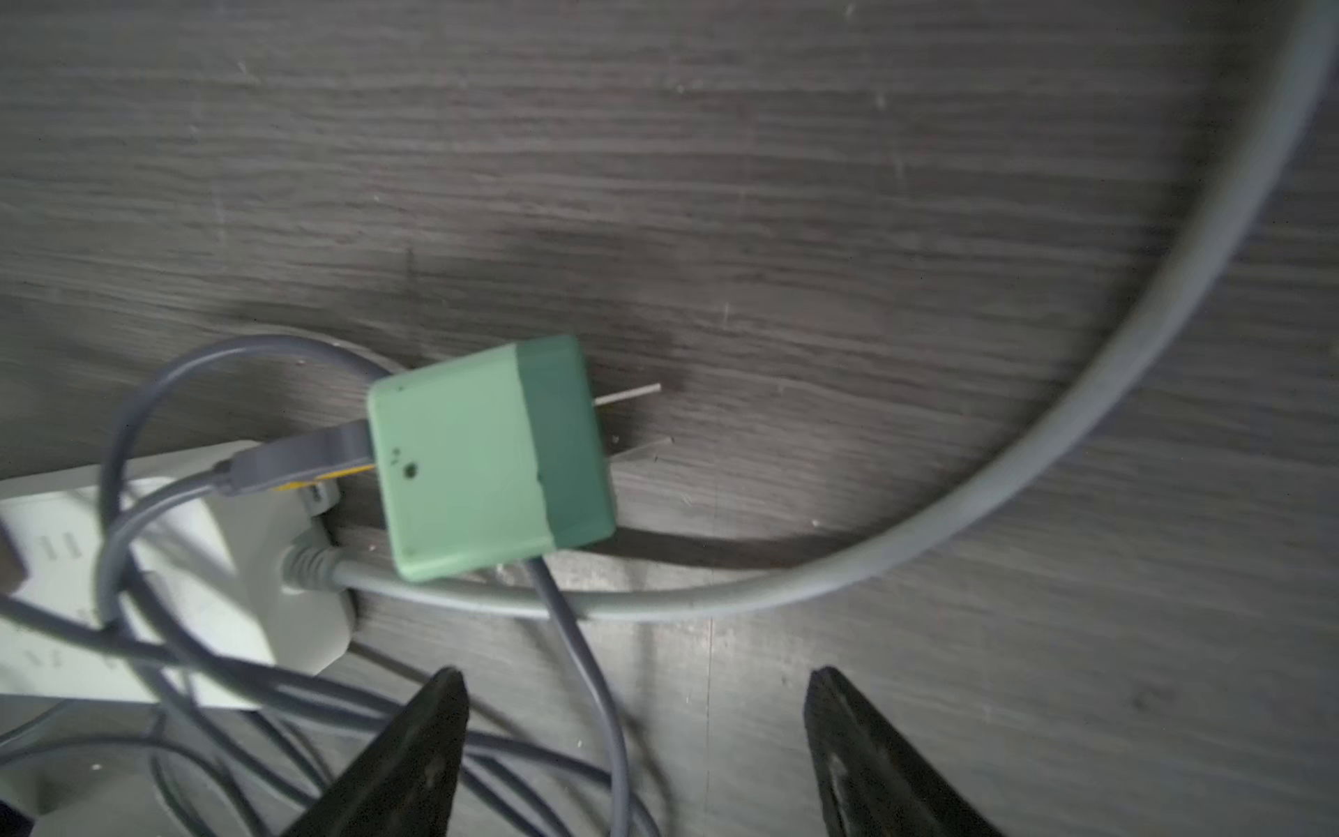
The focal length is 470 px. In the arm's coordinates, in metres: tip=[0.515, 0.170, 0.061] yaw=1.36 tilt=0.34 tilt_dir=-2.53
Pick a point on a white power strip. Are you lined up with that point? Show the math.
White power strip: at (211, 550)
Going straight down, the gripper lands at: (676, 602)
Error right in the image ≈ -0.127 m
Error up in the image ≈ 0.007 m
Image right, in the arm's axes = (cos(yaw), sin(yaw)) = (cos(1.36), sin(1.36)) = (0.209, 0.978)
Image up, in the arm's axes = (-sin(yaw), cos(yaw)) = (-0.978, 0.209)
Move = error right * image right + error up * image up = -0.127 * (0.209, 0.978) + 0.007 * (-0.978, 0.209) = (-0.033, -0.123) m
Target = tip + move = (0.515, 0.170) + (-0.033, -0.123) = (0.482, 0.047) m
Distance to move = sqrt((-0.033)^2 + (-0.123)^2) = 0.127 m
Lined up (within 0.02 m)? 0.127 >= 0.02, so no
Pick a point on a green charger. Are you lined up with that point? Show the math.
Green charger: at (485, 425)
Going straight down, the gripper lands at: (676, 602)
Error right in the image ≈ -0.038 m
Error up in the image ≈ 0.047 m
Image right, in the arm's axes = (cos(yaw), sin(yaw)) = (cos(1.36), sin(1.36)) = (0.209, 0.978)
Image up, in the arm's axes = (-sin(yaw), cos(yaw)) = (-0.978, 0.209)
Move = error right * image right + error up * image up = -0.038 * (0.209, 0.978) + 0.047 * (-0.978, 0.209) = (-0.054, -0.027) m
Target = tip + move = (0.515, 0.170) + (-0.054, -0.027) = (0.461, 0.143) m
Distance to move = sqrt((-0.054)^2 + (-0.027)^2) = 0.060 m
Lined up (within 0.02 m)? 0.060 >= 0.02, so no
